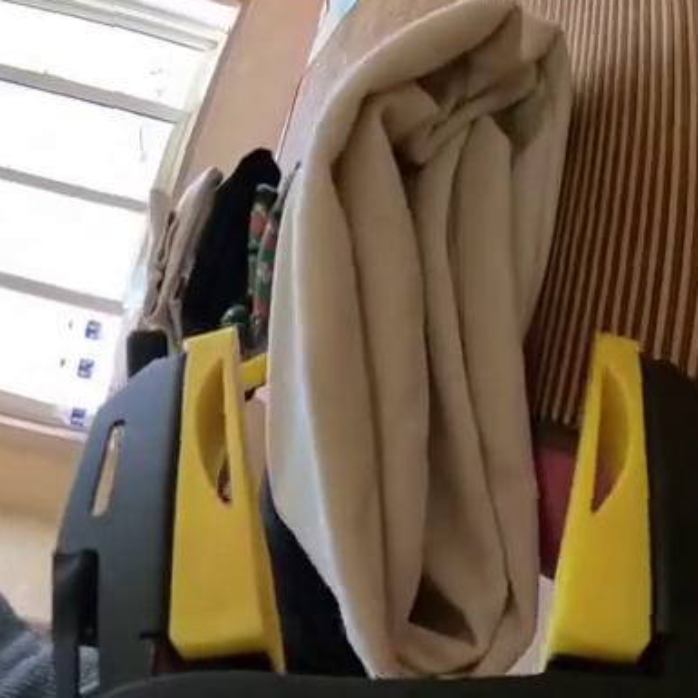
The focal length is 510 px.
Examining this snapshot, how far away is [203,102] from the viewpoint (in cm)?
176.9

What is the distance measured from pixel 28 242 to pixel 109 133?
0.55 meters

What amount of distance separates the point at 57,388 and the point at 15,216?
725 mm

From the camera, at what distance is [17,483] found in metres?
1.77

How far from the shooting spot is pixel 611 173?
203 millimetres

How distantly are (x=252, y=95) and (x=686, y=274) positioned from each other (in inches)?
78.04

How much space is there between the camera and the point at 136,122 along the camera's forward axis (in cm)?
193.4

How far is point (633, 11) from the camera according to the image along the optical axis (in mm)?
202

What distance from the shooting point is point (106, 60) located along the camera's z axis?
6.206 ft

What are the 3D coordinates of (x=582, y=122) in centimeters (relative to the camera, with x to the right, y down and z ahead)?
(11.6, -11.5, 22.5)

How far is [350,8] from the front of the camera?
1013mm

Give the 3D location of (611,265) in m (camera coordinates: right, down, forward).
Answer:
(0.110, -0.036, 0.195)

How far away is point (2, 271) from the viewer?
1836 mm

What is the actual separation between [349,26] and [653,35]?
966 millimetres

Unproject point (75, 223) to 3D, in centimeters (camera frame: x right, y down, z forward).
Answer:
(-112.3, -49.9, 190.1)

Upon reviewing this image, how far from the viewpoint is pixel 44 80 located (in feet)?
5.97

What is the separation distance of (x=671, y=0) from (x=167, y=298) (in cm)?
74.9

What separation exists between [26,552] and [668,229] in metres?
2.07
